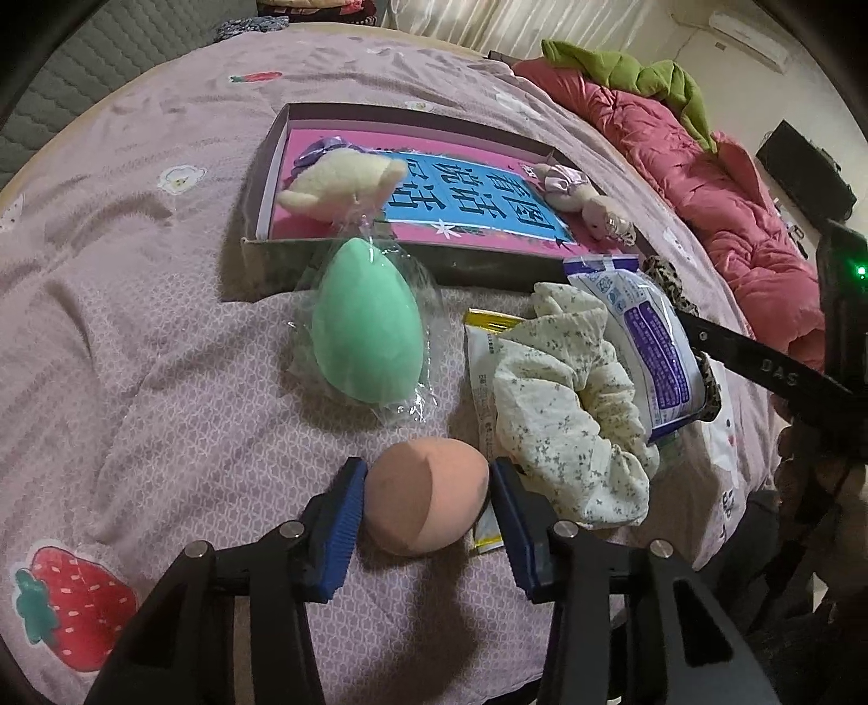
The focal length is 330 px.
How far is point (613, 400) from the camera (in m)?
0.133
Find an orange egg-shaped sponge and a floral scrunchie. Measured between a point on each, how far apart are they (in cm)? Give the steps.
Orange egg-shaped sponge: pixel (426, 497), depth ≈ 9.5 cm
Floral scrunchie: pixel (570, 407), depth ≈ 12.1 cm
Gap in the image plane ≈ 6.0 cm
Depth gap = 12.1 - 9.5 = 2.6 cm
Straight-line distance = √(gap in the image plane² + depth gap²) = √(6.0² + 2.6²) = 6.5 cm
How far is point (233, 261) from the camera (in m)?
0.141
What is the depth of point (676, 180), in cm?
55.4
